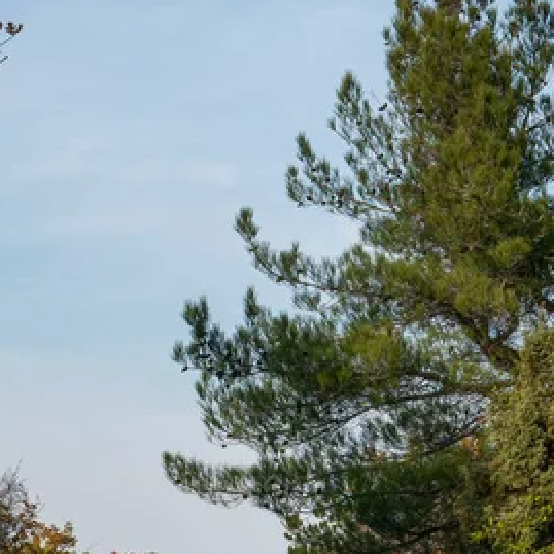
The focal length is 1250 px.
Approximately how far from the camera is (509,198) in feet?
68.3

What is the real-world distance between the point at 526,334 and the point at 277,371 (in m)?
4.38

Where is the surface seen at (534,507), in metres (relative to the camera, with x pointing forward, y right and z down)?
(18.71, 3.90, 3.48)

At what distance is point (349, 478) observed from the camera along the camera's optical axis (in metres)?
20.8

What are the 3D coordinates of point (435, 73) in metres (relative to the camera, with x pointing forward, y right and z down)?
(22.49, 2.79, -3.55)

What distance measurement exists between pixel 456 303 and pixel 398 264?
130 cm

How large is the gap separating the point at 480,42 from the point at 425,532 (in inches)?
336

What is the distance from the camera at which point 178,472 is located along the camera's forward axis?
22.3 meters

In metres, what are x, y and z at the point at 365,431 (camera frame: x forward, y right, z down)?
(21.67, 1.54, 2.69)

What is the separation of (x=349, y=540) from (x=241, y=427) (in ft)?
8.85

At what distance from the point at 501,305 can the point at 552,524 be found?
140 inches

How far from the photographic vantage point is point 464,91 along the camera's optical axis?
879 inches

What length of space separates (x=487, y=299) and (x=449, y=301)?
4.06 feet

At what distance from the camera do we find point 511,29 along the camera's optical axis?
2290 cm

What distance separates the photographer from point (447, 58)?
73.3ft

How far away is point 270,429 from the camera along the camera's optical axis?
21655mm

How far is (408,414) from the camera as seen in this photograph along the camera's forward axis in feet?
70.7

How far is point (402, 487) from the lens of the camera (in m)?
20.5
